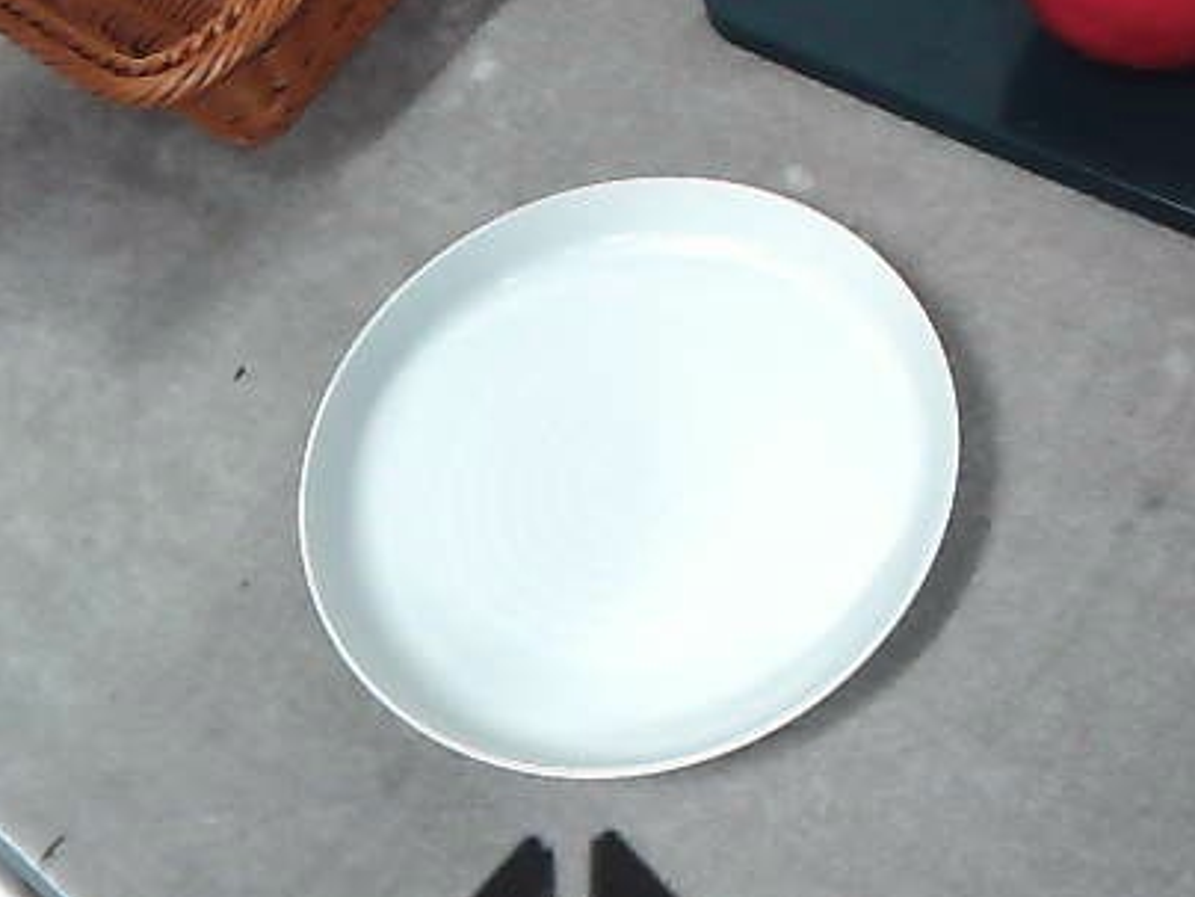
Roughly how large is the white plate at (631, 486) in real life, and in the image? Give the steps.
Real size ≈ 18.5 cm
Opposite edges: (328, 629), (931, 327)
Size in the image = sqrt((931 - 328)^2 + (629 - 327)^2) = 674 px
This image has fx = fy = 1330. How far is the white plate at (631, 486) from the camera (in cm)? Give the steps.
Distance = focal length * real size / size in the image = 1330 * 18.5 / 674 = 36.5 cm
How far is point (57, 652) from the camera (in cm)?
41.1
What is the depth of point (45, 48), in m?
0.430
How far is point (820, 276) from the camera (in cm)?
38.5
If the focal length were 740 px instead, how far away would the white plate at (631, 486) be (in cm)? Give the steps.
Distance = focal length * real size / size in the image = 740 * 18.5 / 674 = 20.3 cm
